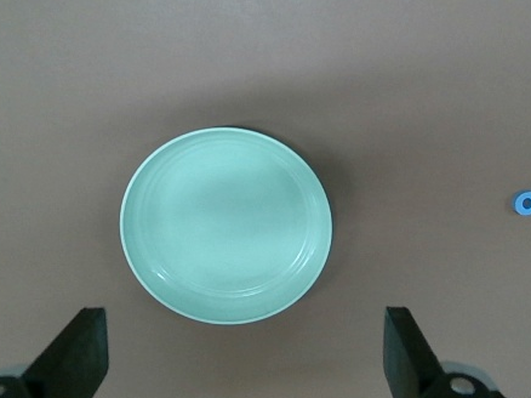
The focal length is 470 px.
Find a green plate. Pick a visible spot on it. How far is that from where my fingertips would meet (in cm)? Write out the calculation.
Where the fingertips would meet: at (247, 317), depth ≈ 16.4 cm
Green plate: at (226, 222), depth ≈ 46.4 cm
Ahead = object depth - fingertip depth = 46.4 - 16.4 = 30.0 cm
Right of the fingertips ≈ -3.9 cm
Down from the fingertips ≈ 1.9 cm
Distance = √(ahead² + right² + down²) = √(30.0² + (-3.9)² + 1.9²) = 30.3 cm
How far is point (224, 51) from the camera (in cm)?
43.1
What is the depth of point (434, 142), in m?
0.45
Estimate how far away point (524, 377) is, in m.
0.51
